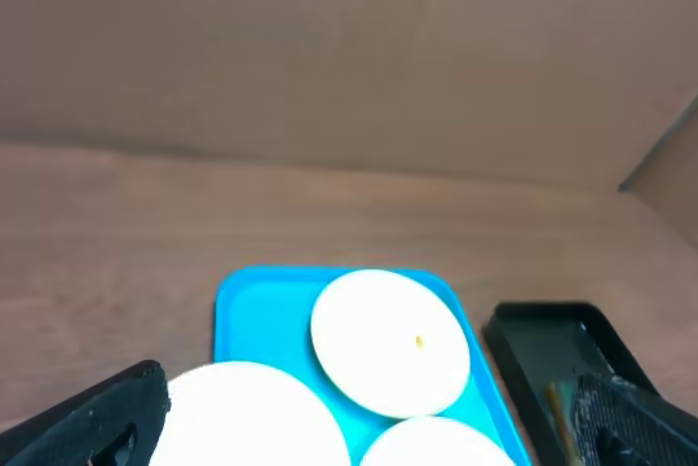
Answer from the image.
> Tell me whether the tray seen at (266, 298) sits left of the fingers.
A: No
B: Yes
B
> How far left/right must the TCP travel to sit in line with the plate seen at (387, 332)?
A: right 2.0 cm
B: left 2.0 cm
A
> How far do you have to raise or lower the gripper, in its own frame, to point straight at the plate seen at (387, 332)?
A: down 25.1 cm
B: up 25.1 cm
A
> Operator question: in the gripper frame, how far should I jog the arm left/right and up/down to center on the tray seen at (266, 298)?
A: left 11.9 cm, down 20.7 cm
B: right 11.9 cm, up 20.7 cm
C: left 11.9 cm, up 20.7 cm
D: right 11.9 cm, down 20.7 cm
A
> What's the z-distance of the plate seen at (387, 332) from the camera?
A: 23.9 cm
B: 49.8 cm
B
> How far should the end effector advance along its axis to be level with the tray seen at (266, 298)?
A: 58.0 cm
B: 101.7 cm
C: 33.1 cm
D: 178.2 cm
C
